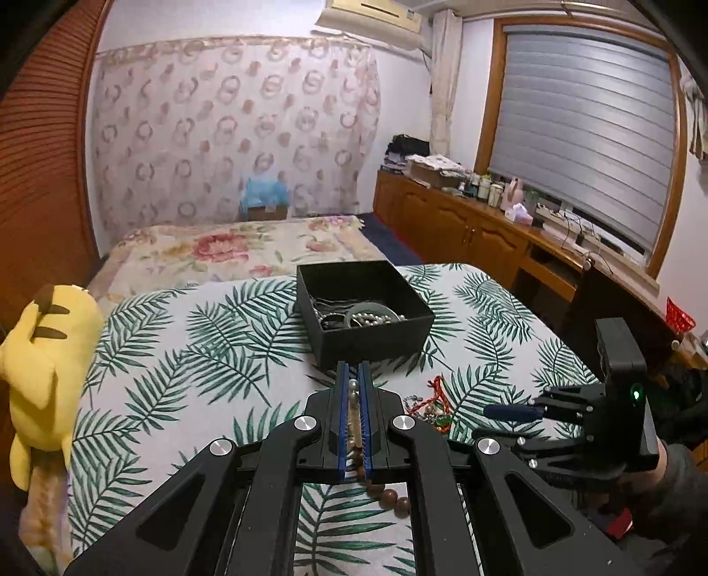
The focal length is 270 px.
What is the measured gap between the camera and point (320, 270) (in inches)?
13.55

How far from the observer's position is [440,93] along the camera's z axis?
5.464 ft

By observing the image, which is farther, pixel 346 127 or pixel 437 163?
pixel 346 127

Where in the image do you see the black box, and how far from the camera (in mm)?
(363, 310), 335 mm

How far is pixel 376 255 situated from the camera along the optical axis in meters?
1.199

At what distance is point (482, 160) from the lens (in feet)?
5.564

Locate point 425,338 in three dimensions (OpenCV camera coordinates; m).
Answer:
(0.082, 0.042, 0.303)

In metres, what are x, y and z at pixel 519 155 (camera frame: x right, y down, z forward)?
(1.168, -1.026, 1.450)

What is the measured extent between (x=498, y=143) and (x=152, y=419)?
227.9 cm

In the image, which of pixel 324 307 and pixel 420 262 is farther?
pixel 420 262

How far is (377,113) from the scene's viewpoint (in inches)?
73.81

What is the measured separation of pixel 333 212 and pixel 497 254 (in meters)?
1.395

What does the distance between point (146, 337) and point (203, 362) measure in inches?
3.82

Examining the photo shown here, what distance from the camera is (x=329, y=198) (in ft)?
7.038

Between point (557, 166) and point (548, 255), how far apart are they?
0.683 meters

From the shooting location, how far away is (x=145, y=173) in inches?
53.94

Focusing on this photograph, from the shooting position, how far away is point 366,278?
373mm

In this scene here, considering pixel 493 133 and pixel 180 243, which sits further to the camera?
pixel 493 133
